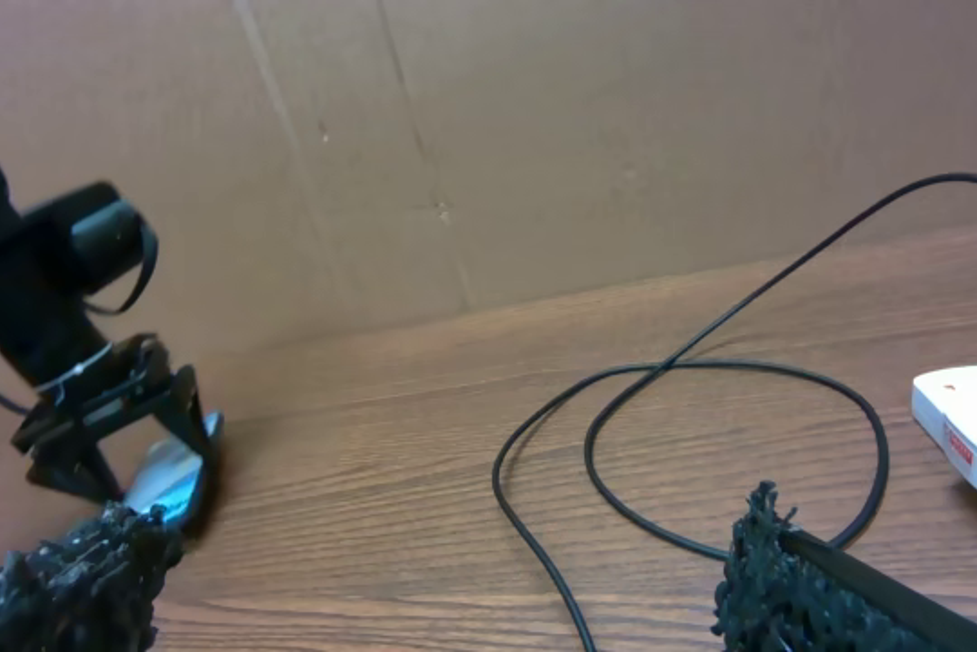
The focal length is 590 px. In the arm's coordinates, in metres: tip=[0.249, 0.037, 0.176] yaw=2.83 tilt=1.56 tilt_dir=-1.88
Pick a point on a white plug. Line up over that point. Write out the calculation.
White plug: pixel (972, 401)
Spot straight below the gripper: below the image
Gap right in the image ≈ 0.228 m
Gap up in the image ≈ 0.180 m
Image right, in the arm's axes = (cos(yaw), sin(yaw)) = (cos(2.83), sin(2.83)) = (-0.952, 0.307)
Image up, in the arm's axes = (-sin(yaw), cos(yaw)) = (-0.307, -0.952)
Move = gap right × image right + gap up × image up = 0.228 × (-0.952, 0.307) + 0.180 × (-0.307, -0.952) = (-0.272, -0.101) m
Target = tip + move = (0.249, 0.037) + (-0.272, -0.101) = (-0.023, -0.064) m
Distance to move = √((-0.272)² + (-0.101)²) = 0.290 m
Lined up already (within 0.02 m)? 0.290 ≥ 0.02, so no
